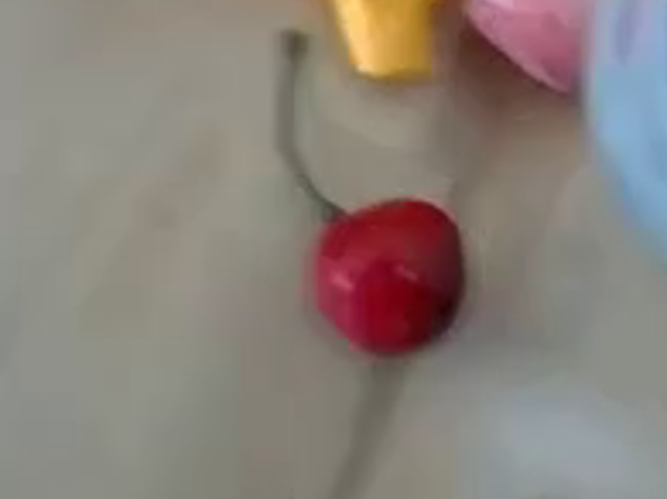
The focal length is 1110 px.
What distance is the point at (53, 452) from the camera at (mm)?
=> 170 millimetres
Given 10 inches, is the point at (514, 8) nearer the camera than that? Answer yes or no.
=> yes
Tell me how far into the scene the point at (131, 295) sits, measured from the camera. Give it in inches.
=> 7 inches
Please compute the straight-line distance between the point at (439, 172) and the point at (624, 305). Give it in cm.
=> 4 centimetres
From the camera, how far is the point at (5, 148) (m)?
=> 0.18 metres
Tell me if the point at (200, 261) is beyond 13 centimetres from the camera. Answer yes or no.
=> yes
